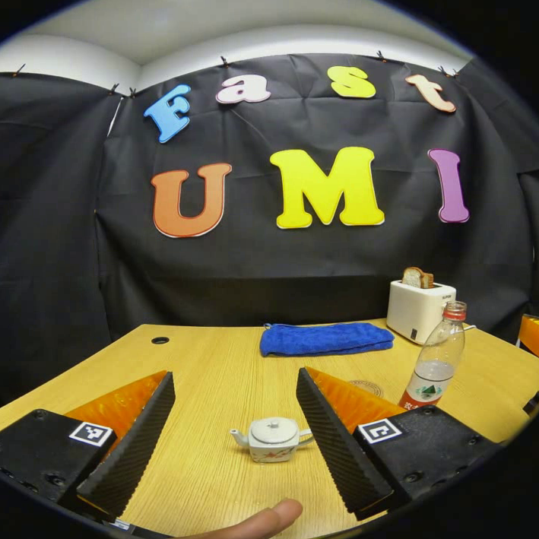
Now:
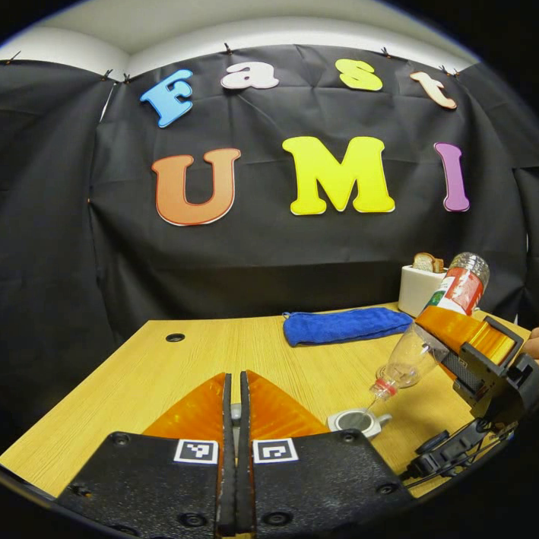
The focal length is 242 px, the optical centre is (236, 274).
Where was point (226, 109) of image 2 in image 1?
[220, 124]
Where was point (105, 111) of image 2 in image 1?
[112, 126]
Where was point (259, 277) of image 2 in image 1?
[244, 288]
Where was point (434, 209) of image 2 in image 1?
[428, 220]
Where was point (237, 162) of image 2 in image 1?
[228, 176]
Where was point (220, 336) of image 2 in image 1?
[201, 342]
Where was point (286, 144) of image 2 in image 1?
[273, 157]
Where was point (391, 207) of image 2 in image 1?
[380, 220]
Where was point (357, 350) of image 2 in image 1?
[327, 364]
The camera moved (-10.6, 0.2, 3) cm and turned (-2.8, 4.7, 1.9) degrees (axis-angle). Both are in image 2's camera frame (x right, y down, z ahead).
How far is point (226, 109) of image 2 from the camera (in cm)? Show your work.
In image 1: (220, 124)
Lens distortion: too large to triangulate
Depth ≈ 70.5 cm
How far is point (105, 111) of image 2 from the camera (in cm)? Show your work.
In image 1: (112, 126)
Lens distortion: too large to triangulate
Depth ≈ 73.4 cm
